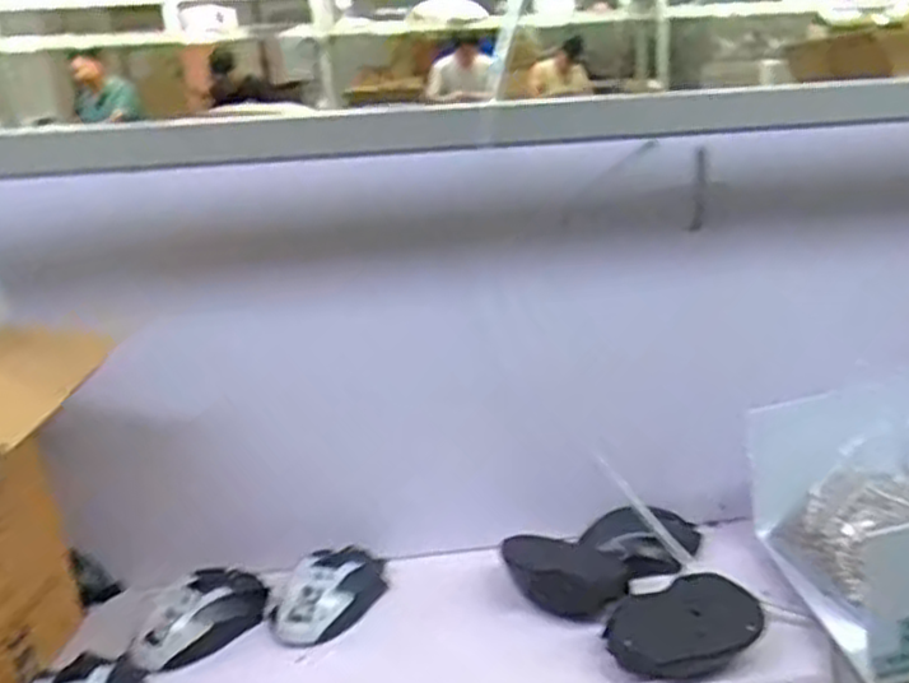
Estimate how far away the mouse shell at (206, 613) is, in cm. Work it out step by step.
Edge pixels: (128, 660), (259, 577)
Real size ≈ 12.7 cm
Size in the image = √((259 − 128)² + (660 − 577)²) = 155 px
Focal length ≈ 880 px
Distance = focal length × real size ÷ size in the image = 880 × 12.7 ÷ 155 = 72.1 cm
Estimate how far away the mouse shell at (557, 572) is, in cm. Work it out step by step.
Edge pixels: (500, 556), (627, 588)
Real size ≈ 11.0 cm
Size in the image = √((627 − 500)² + (588 − 556)²) = 131 px
Distance = focal length × real size ÷ size in the image = 880 × 11.0 ÷ 131 = 73.9 cm
